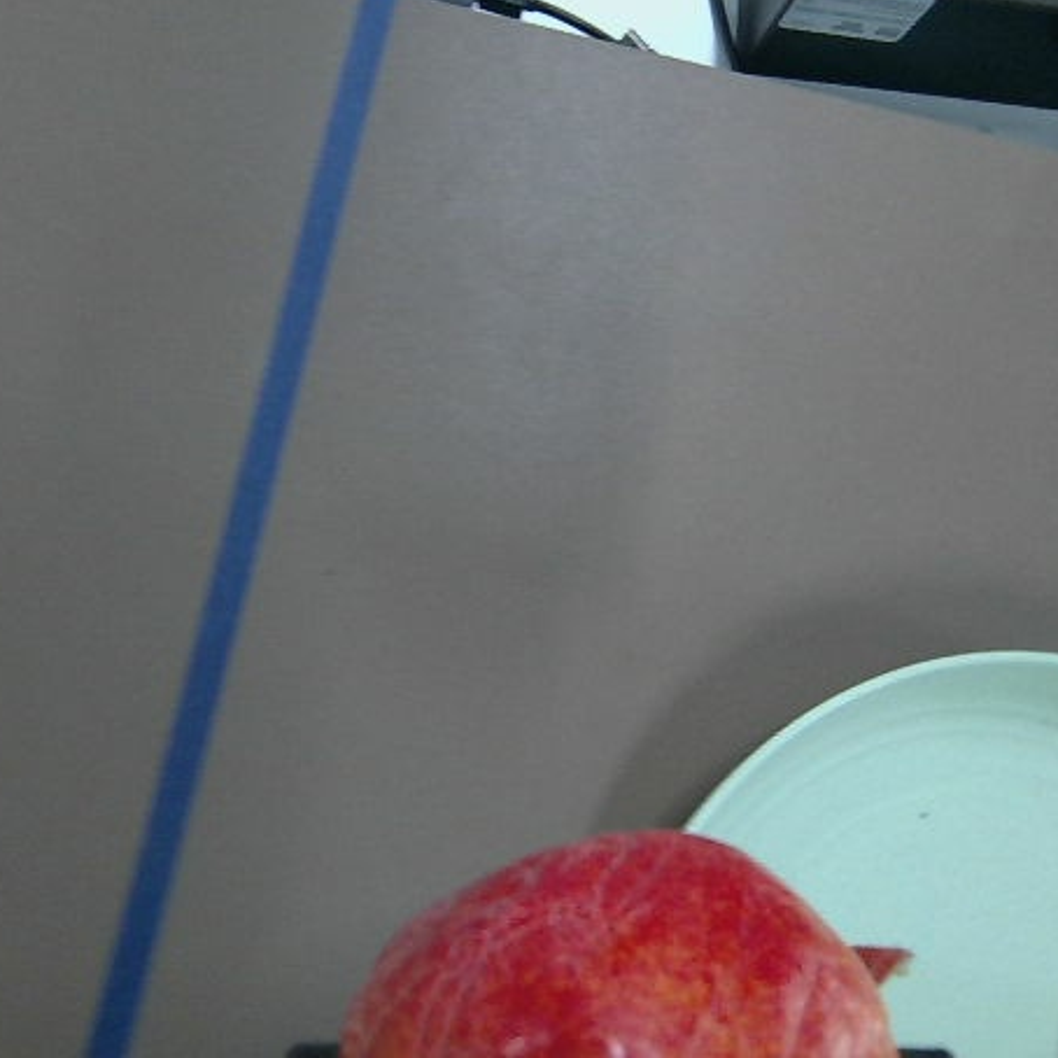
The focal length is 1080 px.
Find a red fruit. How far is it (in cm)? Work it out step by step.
Pixel: (656, 942)
Edges: (390, 943), (842, 943)
Span in pixels = 842 − 390 = 452 px
Real span ≈ 6.5 cm
Depth = focal length × real span ÷ span in pixels = 1080 × 6.5 ÷ 452 = 15.5 cm
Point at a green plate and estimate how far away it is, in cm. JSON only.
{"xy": [1045, 823], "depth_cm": 31.0}
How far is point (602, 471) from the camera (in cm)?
30.8
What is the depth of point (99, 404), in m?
0.289
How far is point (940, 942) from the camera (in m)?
0.299
